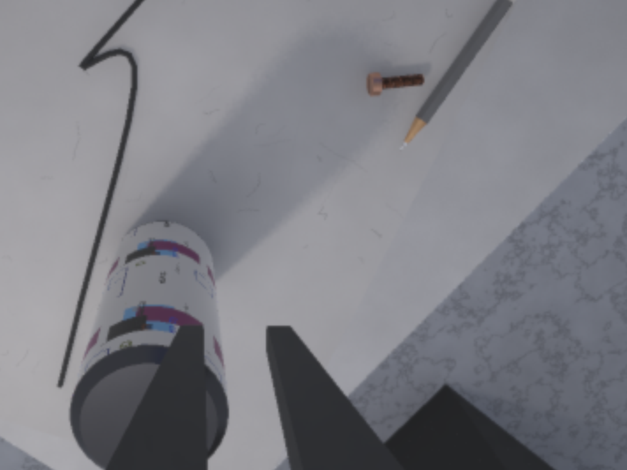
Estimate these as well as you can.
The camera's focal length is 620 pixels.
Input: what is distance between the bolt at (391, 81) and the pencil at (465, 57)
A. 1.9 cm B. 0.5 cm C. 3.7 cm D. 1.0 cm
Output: C
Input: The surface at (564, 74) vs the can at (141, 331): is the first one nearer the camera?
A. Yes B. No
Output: B
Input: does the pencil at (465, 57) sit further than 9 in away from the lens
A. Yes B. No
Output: A
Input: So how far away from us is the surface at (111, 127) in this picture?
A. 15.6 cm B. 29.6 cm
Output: B
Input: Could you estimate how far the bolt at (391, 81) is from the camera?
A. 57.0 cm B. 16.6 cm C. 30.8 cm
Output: C
